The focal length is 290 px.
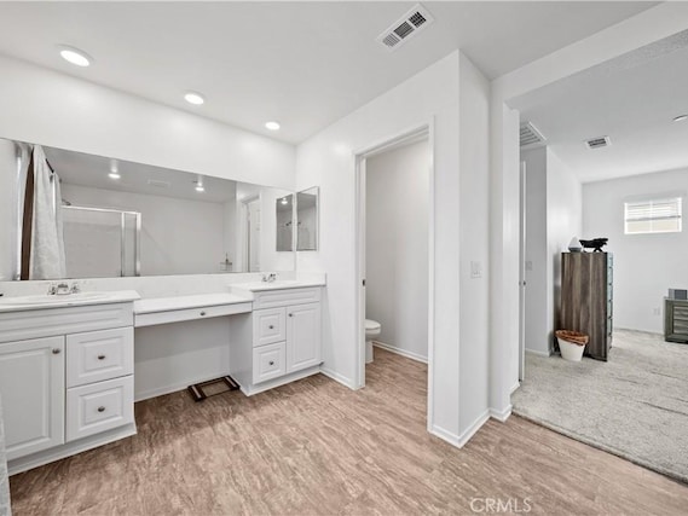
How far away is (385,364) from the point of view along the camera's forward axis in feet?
10.3

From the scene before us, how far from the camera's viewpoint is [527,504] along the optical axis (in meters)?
1.38

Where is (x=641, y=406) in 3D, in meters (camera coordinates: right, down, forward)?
(2.30, 1.15, 2.20)

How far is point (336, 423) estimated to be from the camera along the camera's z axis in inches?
80.6

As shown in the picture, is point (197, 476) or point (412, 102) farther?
point (412, 102)

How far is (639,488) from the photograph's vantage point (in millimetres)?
1458

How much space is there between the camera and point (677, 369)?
9.67 feet

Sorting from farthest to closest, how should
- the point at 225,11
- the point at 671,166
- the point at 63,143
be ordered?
the point at 671,166, the point at 63,143, the point at 225,11

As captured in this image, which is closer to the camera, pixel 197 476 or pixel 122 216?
pixel 197 476

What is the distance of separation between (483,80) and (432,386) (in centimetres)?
219

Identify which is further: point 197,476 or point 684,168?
point 684,168

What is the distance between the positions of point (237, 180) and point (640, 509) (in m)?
3.50

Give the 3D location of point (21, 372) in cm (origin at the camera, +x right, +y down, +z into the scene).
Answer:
(-174, 62, 158)

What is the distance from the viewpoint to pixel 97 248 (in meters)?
2.22

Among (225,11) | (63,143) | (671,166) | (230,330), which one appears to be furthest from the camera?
(671,166)

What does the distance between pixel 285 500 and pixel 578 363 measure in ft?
11.1

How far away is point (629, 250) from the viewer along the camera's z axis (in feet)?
15.3

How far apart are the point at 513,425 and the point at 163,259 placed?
301cm

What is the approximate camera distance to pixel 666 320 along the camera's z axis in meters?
4.06

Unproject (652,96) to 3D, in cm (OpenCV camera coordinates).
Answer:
(251, -132, 231)

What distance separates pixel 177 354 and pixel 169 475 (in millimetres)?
1175

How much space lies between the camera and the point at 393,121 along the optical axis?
224 cm

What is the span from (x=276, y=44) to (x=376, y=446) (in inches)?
102
